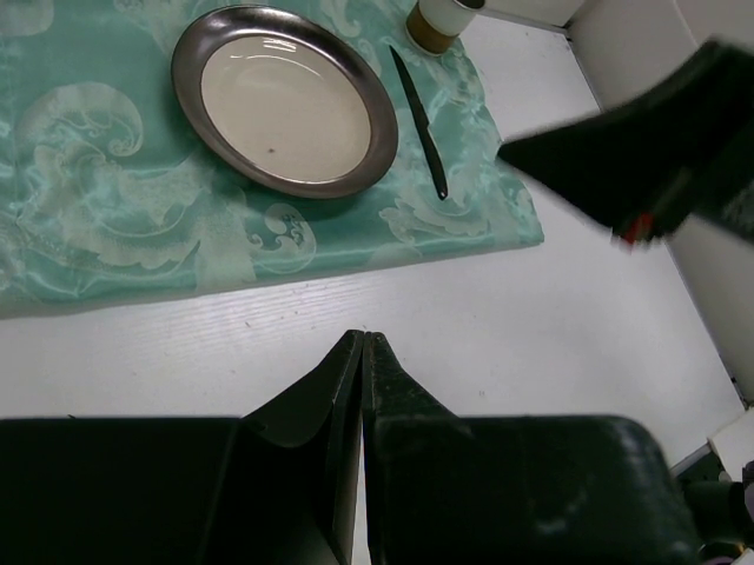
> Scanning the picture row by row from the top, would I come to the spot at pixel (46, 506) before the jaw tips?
No.
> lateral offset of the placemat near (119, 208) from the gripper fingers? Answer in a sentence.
The arm's lateral step to align the jaws with the placemat is 7.6 in to the left.
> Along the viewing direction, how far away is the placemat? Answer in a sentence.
The placemat is at a depth of 13.8 in.
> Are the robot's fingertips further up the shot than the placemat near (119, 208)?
No.
